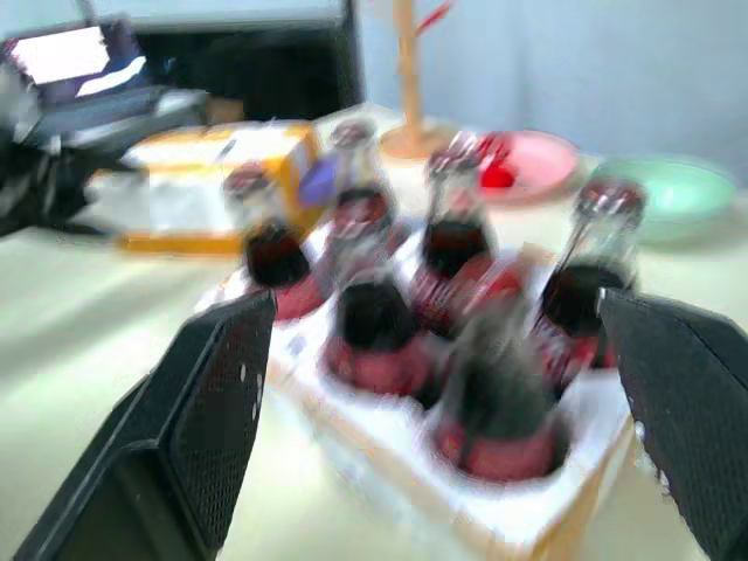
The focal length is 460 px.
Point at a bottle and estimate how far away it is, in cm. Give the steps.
Position in the image: (609, 210)
Edge pixels: (564, 389), (614, 179)
Apparent size = √((614 - 564)² + (389 - 179)²) = 216 px
True size ≈ 10.5 cm
Depth = focal length × true size / apparent size = 460 × 10.5 / 216 = 22.4 cm
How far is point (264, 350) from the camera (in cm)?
9.4
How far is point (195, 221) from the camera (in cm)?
50.0
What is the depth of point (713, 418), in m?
0.07
